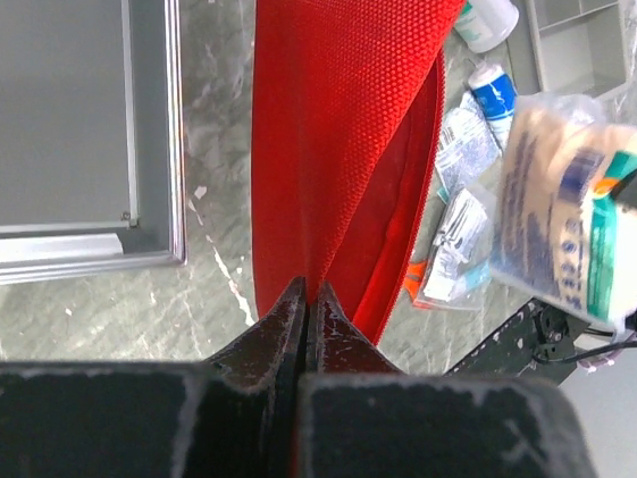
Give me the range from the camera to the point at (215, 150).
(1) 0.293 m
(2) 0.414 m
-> 1
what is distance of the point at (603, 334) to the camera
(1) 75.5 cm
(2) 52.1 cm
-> 2
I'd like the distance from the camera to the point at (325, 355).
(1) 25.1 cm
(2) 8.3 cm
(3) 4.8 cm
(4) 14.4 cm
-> 2
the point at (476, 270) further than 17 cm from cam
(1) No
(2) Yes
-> 2
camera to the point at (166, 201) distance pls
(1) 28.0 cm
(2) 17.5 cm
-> 2
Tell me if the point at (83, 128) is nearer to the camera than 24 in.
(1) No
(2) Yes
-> 2
